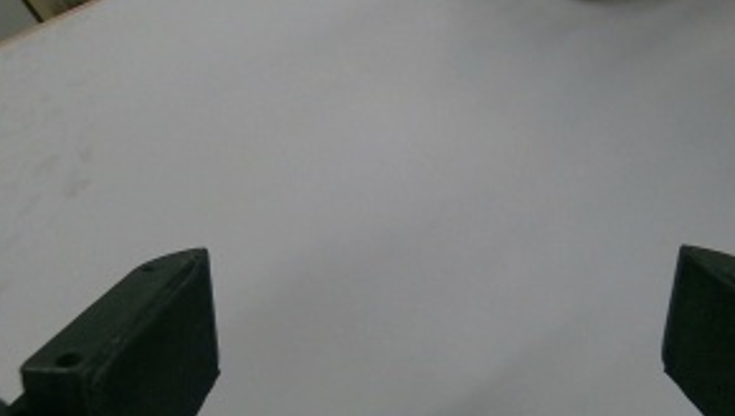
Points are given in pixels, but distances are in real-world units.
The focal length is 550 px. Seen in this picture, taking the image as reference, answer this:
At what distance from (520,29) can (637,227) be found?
0.405ft

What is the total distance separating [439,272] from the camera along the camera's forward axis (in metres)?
0.183

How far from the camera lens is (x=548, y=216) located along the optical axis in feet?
0.615

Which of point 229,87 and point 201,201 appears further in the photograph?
point 229,87

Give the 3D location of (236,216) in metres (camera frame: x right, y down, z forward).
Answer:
(-0.052, 0.004, 0.221)

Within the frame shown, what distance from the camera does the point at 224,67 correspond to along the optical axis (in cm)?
29.5

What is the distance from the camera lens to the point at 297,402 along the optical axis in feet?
0.536

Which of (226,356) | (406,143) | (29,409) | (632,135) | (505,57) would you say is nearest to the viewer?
(29,409)

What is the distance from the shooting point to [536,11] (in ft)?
0.875

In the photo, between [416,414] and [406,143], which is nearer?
[416,414]

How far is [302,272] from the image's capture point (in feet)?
0.642

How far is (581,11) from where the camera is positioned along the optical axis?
0.852 feet

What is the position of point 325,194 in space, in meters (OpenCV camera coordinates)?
(-0.016, -0.005, 0.218)

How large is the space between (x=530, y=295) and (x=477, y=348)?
0.025 m

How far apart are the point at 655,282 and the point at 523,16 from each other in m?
0.154

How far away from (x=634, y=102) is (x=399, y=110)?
9.5cm

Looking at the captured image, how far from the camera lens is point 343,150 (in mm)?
233

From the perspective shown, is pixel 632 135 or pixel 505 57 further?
pixel 505 57

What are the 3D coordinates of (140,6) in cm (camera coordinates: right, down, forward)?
(-14.5, -12.8, 36.2)

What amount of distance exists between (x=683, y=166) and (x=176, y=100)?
0.758 ft

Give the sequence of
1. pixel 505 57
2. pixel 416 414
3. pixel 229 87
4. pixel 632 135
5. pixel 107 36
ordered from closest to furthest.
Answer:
pixel 416 414
pixel 632 135
pixel 505 57
pixel 229 87
pixel 107 36

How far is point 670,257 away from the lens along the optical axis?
0.549ft

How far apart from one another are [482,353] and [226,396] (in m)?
0.081
